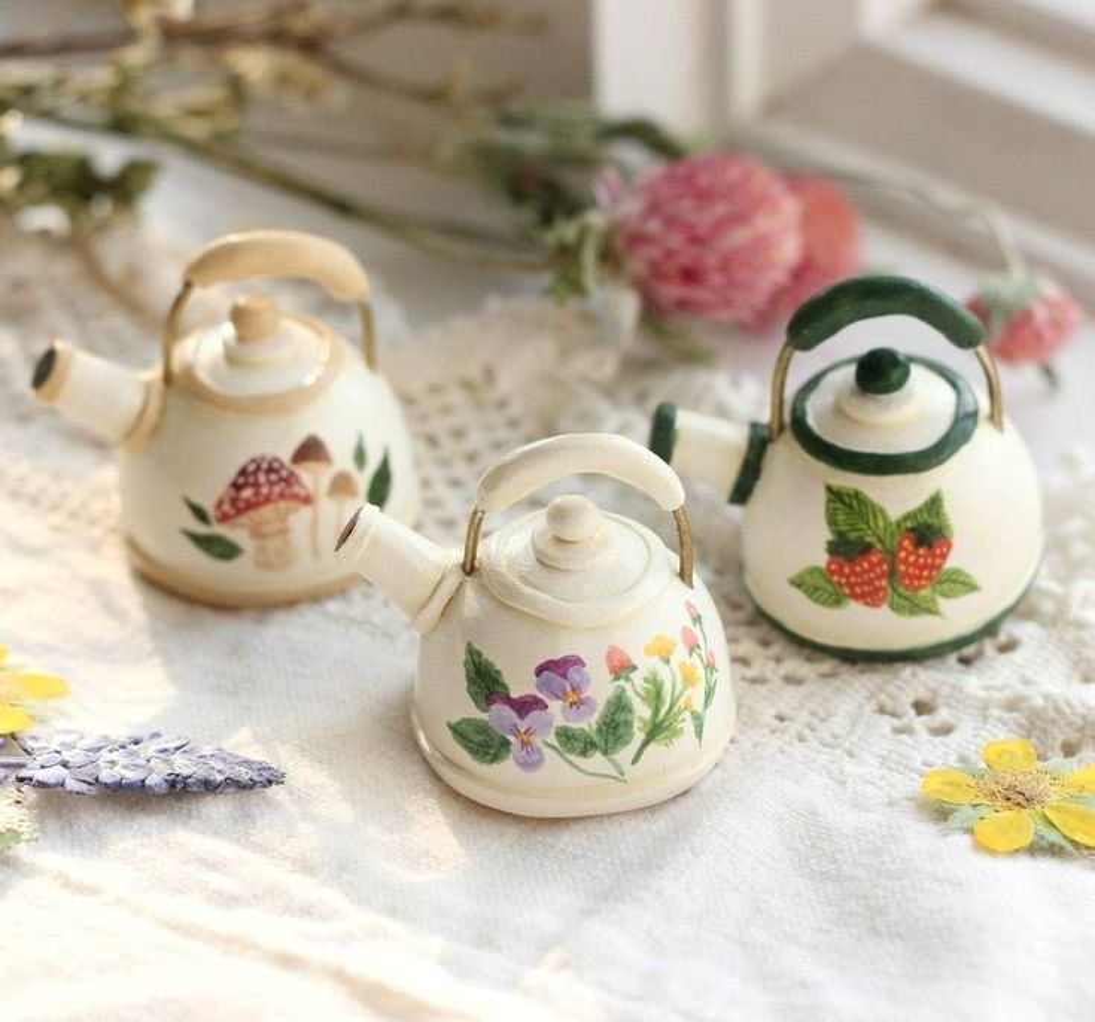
The camera's distance to the kettle with mushroom painting located at (248, 431) comes out to 29 centimetres.
The scene depth at the white teapot located at (559, 639) is 27 centimetres.
The camera's distance to the lavender sprig comes out to 27 centimetres.
